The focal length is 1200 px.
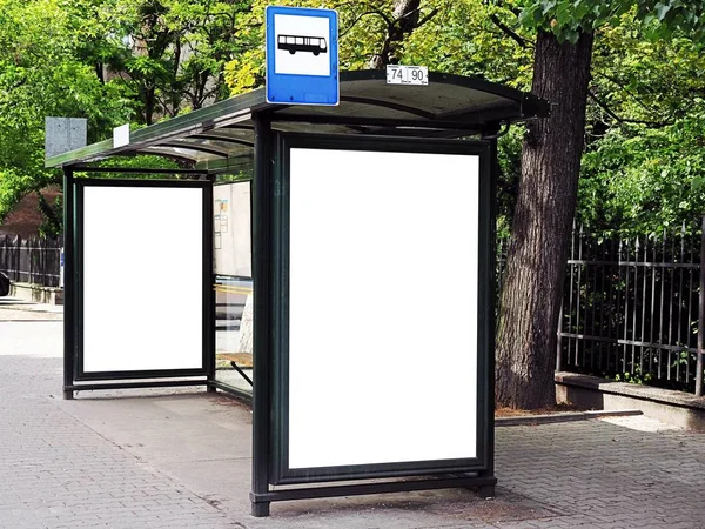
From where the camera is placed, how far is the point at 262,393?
22.6 feet

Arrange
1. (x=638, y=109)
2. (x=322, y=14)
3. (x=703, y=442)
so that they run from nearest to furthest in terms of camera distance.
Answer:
(x=322, y=14) → (x=703, y=442) → (x=638, y=109)

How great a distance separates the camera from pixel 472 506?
7.27m

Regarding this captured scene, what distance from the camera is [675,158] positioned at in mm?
14352

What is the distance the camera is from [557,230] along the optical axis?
35.7ft

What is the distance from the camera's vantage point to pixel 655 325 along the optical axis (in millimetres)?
11039

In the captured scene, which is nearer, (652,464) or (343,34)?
(652,464)

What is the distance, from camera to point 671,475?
8367 millimetres

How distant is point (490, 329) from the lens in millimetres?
7449

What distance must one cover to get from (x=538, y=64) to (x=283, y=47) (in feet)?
16.0

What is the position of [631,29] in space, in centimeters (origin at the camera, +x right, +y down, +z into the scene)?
(410, -345, 1767)

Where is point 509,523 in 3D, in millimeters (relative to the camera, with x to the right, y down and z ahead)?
(888, 1467, 6809)

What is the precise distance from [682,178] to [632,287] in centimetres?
169

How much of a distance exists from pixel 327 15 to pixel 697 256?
16.9 feet

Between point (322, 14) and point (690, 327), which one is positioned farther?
point (690, 327)

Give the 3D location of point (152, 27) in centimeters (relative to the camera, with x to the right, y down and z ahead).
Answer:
(-529, -625, 3175)

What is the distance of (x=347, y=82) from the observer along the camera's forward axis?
22.1 ft

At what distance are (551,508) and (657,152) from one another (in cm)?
861

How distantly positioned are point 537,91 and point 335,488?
5.20 metres

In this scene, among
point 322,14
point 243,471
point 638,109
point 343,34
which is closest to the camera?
point 322,14

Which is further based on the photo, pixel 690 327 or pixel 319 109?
pixel 690 327

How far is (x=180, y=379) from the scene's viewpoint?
12.3 m

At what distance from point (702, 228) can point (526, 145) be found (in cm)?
174
